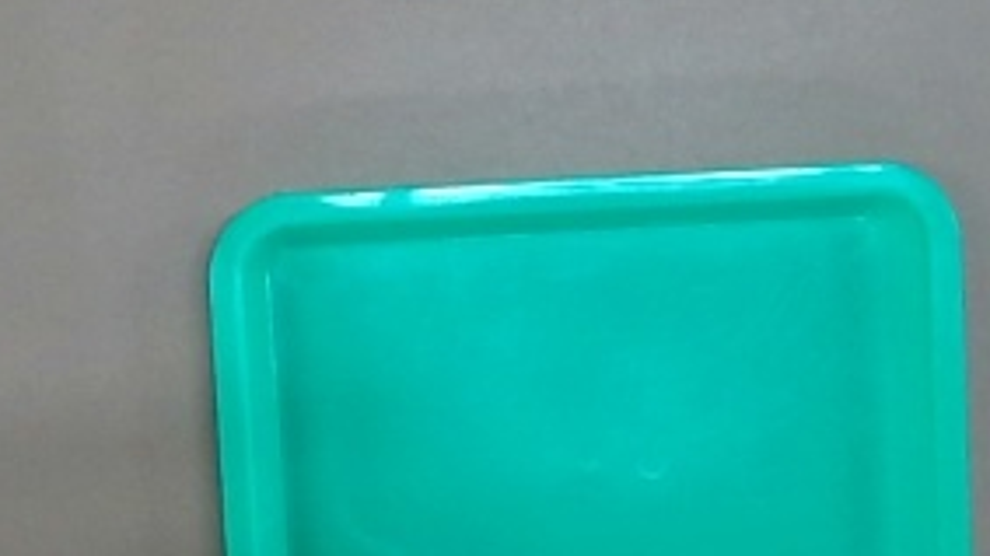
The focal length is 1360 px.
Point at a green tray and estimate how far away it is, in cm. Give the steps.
Position in the image: (596, 456)
Opposite edges: (225, 492), (962, 451)
Span in the image = sqrt((962 - 225)^2 + (492 - 451)^2) = 738 px
Actual span ≈ 32.9 cm
Distance = focal length * actual span / span in the image = 1360 * 32.9 / 738 = 60.6 cm
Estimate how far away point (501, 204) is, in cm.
59.6
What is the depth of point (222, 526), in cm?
62.6
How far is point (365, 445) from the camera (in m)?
0.625
